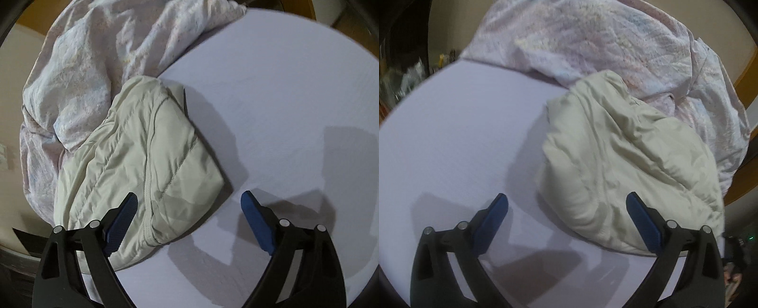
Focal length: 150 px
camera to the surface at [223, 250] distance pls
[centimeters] 10.9cm.
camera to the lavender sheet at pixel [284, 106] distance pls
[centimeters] 11.5cm.
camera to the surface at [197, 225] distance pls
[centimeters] 13.2cm.
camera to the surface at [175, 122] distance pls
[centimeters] 14.7cm.
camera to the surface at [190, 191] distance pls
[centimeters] 12.0cm.
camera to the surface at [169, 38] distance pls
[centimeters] 21.7cm.
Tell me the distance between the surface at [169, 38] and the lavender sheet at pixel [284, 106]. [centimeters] 24.4cm.
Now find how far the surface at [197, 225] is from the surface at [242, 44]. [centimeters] 25.9cm.
